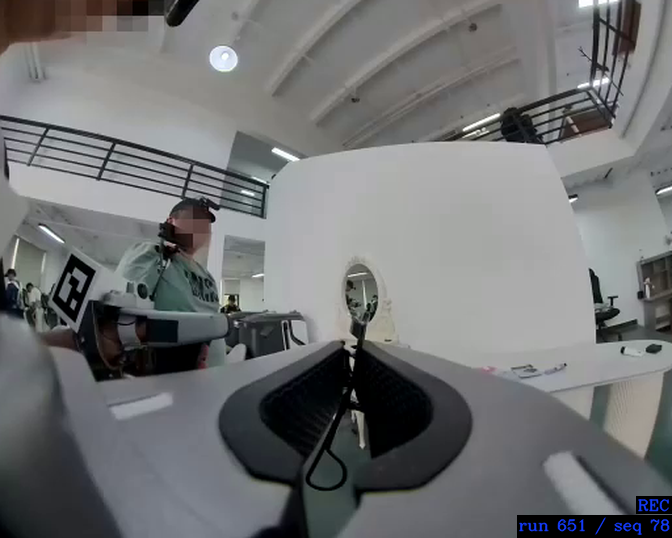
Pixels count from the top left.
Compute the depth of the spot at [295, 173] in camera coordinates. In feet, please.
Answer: 9.8 ft
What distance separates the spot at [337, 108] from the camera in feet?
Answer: 14.3 ft
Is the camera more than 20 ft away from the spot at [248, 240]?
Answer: no
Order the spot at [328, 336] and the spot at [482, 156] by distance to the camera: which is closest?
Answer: the spot at [482, 156]
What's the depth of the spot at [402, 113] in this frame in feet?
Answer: 13.8 ft
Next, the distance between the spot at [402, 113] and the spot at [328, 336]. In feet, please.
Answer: 18.4 ft
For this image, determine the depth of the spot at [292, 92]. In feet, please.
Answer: 12.8 ft
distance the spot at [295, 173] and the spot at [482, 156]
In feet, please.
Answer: 8.8 ft
